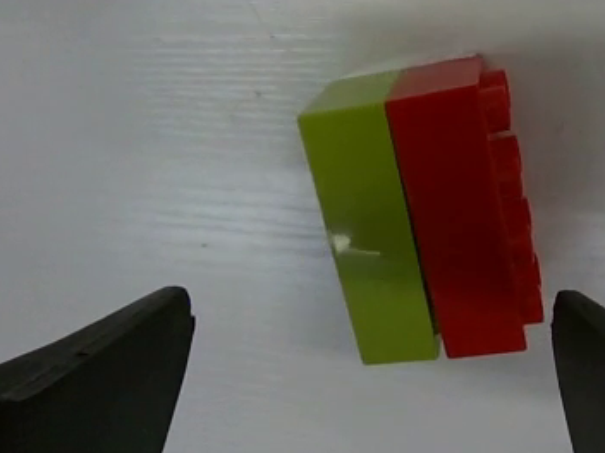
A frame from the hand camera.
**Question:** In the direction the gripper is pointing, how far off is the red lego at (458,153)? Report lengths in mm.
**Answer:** 16 millimeters

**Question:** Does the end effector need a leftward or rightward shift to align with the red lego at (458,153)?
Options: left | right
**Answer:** right

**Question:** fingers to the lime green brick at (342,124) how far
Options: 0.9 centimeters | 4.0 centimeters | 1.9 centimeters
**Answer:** 4.0 centimeters

